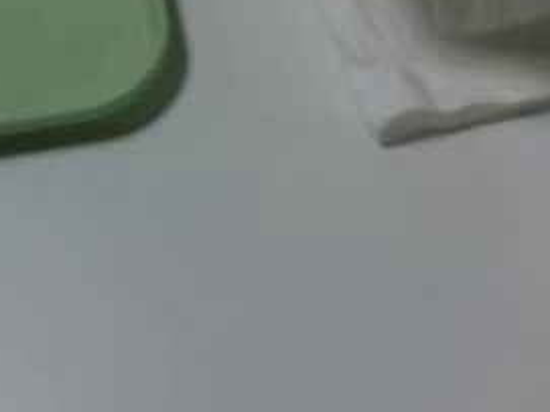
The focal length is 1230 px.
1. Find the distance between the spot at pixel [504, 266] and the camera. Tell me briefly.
About 0.38 metres.
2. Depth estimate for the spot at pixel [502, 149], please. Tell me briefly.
0.40 metres, roughly.
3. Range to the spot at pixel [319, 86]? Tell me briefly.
Roughly 0.41 metres.
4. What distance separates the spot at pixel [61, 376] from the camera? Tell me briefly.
The camera is 0.36 metres from the spot at pixel [61, 376].
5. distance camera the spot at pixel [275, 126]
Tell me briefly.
The depth is 0.40 metres.
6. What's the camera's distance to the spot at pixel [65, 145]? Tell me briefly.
0.40 metres or so.
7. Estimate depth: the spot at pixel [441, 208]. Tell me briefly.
Close to 0.39 metres.
